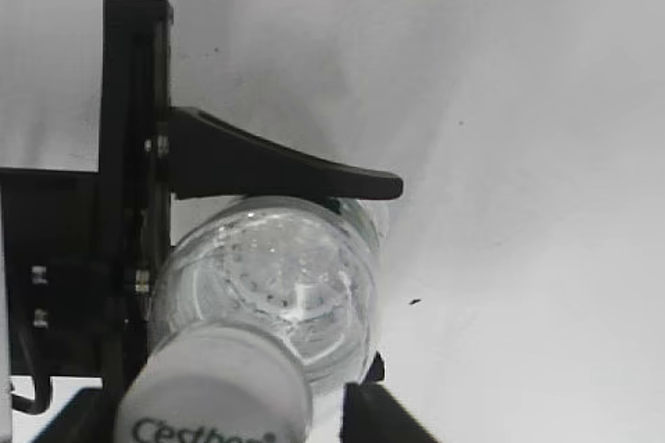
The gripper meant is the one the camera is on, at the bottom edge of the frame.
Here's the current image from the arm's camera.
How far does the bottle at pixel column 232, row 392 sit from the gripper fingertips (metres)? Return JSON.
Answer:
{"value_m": 0.018}
